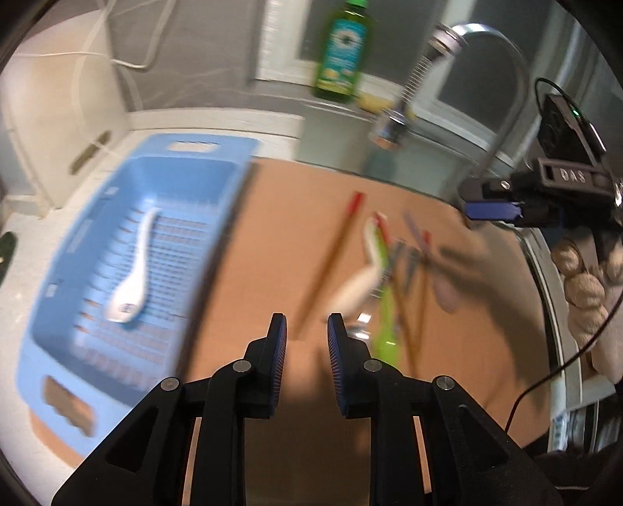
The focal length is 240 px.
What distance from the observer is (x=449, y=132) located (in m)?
0.483

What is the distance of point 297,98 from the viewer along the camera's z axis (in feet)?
1.276

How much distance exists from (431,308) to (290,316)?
157 millimetres

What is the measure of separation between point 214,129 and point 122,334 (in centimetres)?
42.6

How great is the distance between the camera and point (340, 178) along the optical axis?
34.2cm

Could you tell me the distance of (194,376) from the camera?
0.169 metres

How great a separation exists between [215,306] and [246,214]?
0.390ft

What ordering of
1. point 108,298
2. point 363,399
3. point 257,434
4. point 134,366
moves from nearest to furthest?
point 363,399 → point 257,434 → point 134,366 → point 108,298

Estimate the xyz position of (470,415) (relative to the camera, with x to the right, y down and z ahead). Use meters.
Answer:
(0.048, 0.047, 0.047)

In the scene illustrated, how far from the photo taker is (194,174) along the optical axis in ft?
0.855

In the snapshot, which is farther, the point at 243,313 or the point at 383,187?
the point at 383,187

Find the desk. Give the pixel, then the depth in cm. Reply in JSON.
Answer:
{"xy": [273, 241], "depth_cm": 25.9}

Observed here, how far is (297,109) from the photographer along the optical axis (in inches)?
15.84

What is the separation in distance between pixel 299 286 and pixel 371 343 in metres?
0.089

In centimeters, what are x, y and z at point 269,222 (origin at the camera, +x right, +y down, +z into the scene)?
(-4.5, -4.1, 27.3)

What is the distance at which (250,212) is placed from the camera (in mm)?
279

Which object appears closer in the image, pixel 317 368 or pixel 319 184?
pixel 317 368

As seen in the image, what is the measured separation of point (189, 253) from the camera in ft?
0.823
